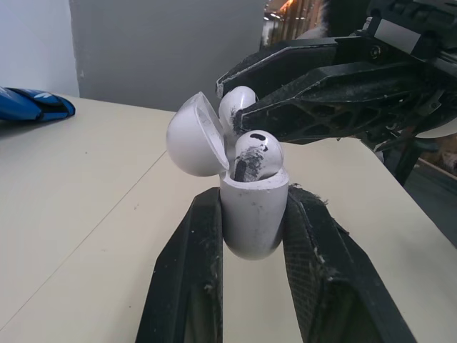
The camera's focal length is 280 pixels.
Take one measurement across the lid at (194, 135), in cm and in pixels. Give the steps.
True span: about 1.8 cm
Endpoints: (166, 141), (222, 130)
Span in pixels = sqrt((222 - 166)^2 + (141 - 130)^2) = 57 px
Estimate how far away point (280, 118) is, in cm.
9.0
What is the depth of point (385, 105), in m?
0.102
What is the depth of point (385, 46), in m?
0.112
